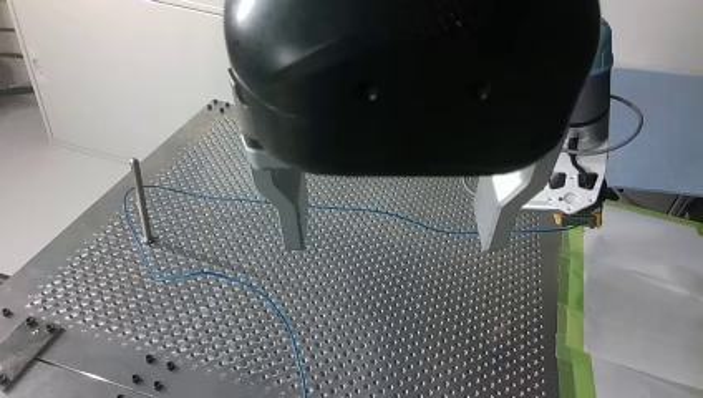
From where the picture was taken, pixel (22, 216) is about 175.7 centimetres away.
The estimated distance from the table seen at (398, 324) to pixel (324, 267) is 15.5 centimetres.
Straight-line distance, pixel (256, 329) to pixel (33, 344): 27.8 centimetres.
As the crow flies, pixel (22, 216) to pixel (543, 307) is 174.8 centimetres.
